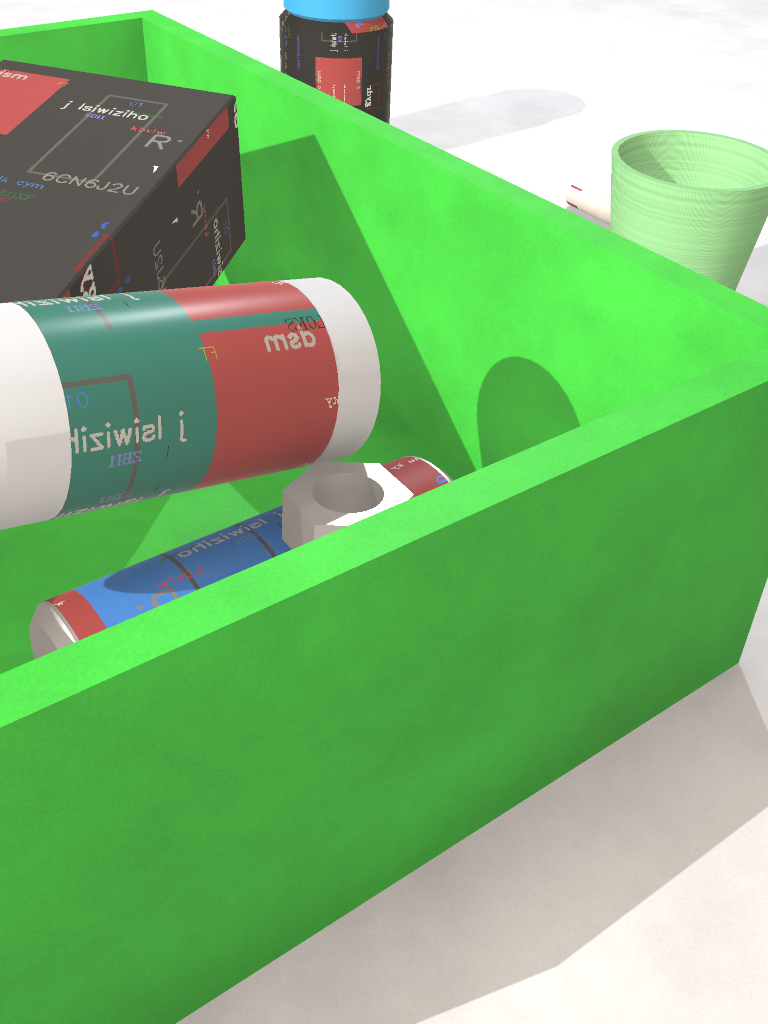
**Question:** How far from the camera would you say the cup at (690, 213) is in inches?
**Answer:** The cup at (690, 213) appears at a camera distance of 18.8 inches.

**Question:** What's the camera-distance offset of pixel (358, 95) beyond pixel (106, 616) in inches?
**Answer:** The depth of pixel (358, 95) exceeds that of pixel (106, 616) by 14.9 inches.

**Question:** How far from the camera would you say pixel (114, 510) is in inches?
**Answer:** The distance between the camera and pixel (114, 510) comes out to 15.9 inches.

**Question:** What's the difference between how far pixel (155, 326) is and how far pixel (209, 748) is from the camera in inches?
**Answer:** The additional distance from the camera to pixel (155, 326), beyond pixel (209, 748), is 2.3 inches.

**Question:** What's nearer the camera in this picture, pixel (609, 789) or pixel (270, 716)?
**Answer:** Looking at pixel (609, 789) and pixel (270, 716), what sits nearer the lens is pixel (270, 716).

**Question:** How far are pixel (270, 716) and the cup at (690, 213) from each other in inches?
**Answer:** The distance of pixel (270, 716) from the cup at (690, 213) is about 13.9 inches.

